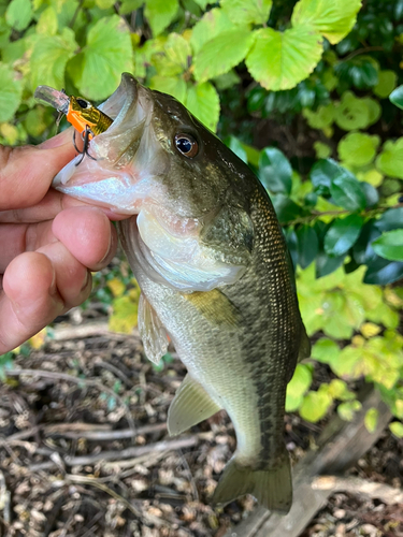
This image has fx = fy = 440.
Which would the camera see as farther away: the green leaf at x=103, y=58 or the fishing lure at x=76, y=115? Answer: The green leaf
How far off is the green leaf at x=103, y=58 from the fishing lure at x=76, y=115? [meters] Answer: 0.118m
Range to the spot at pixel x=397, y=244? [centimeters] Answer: 26.3cm
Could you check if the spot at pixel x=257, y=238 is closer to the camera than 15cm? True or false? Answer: False
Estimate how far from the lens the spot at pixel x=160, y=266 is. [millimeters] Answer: 243mm
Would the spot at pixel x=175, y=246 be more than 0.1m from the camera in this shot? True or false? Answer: True
